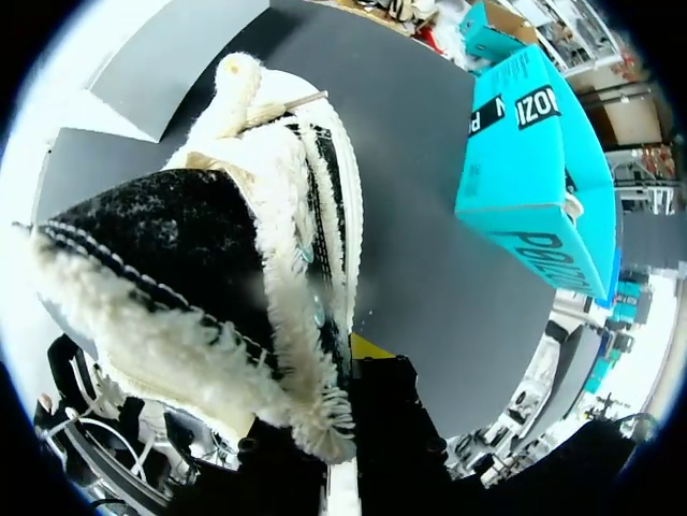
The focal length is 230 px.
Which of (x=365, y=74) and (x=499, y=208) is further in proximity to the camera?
(x=365, y=74)

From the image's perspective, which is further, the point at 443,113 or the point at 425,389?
the point at 425,389

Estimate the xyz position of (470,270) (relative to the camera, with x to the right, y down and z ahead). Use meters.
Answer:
(0.175, 0.021, 0.281)

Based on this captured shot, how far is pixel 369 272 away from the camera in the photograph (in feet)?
0.812

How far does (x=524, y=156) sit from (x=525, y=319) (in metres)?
0.336

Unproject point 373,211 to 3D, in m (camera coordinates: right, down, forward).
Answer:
(0.030, -0.048, 0.242)

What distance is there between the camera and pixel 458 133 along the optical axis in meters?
0.260

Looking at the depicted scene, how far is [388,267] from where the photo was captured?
252 millimetres

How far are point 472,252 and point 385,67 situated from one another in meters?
0.287

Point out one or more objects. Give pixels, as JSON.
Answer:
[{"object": "shoe", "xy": [216, 247]}]

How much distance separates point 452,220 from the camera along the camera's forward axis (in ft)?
0.875

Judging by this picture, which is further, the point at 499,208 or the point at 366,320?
the point at 366,320

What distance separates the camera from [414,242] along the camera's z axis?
10.11 inches

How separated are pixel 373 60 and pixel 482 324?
0.423 meters

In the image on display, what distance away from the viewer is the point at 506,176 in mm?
184

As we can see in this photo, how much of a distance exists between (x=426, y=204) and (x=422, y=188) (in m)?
0.020

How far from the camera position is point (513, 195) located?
0.171 m

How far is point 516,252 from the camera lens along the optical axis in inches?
10.82
